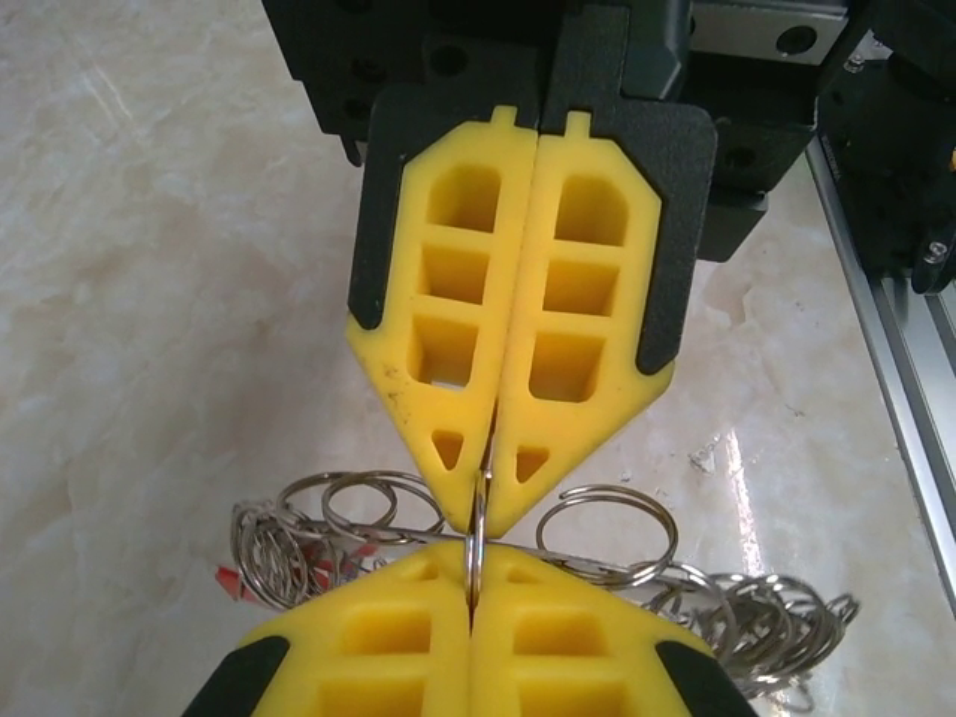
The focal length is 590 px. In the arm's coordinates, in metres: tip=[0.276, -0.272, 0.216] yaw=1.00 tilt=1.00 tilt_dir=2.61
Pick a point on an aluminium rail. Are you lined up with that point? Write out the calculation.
Aluminium rail: at (896, 375)
Where the gripper would land if lowered straight down: (496, 667)
Gap right in the image ~ 0.224 m
Gap up in the image ~ 0.145 m
Image right, in the arm's axes = (cos(yaw), sin(yaw)) = (cos(1.00), sin(1.00)) = (0.540, 0.841)
Image up, in the arm's axes = (-sin(yaw), cos(yaw)) = (-0.841, 0.540)
Move = gap right * image right + gap up * image up = 0.224 * (0.540, 0.841) + 0.145 * (-0.841, 0.540) = (-0.001, 0.267) m
New position = tip + move = (0.276, -0.272) + (-0.001, 0.267) = (0.275, -0.005) m
Length of the move = sqrt((-0.001)**2 + 0.267**2) = 0.267 m
Lined up (within 0.02 m)? 0.267 >= 0.02, so no
